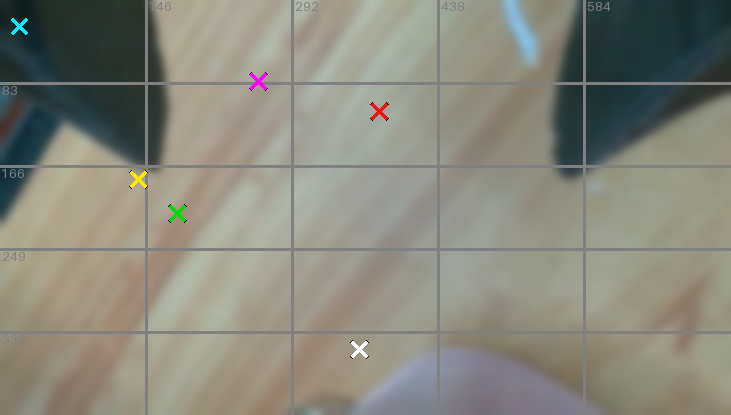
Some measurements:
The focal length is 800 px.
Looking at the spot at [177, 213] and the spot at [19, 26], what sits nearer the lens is the spot at [19, 26].
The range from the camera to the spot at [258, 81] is two hundred sixty-four millimetres.
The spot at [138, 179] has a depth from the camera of two hundred eighty millimetres.
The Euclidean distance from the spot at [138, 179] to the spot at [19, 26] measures one hundred ninety-seven millimetres.
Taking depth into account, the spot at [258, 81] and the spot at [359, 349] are ninety-four millimetres apart.
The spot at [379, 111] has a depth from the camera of two hundred fifty millimetres.
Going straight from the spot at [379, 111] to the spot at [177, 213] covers eighty millimetres.
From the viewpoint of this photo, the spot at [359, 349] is two hundred fifty-four millimetres away.
